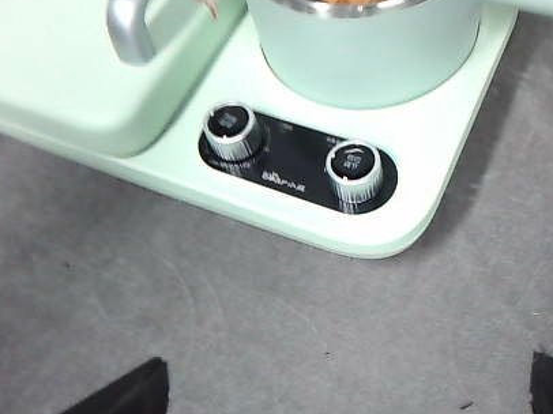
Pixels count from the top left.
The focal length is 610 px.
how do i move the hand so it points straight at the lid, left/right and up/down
8.3 inches left / 1.2 inches up
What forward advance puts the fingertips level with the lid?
roughly 12.5 inches
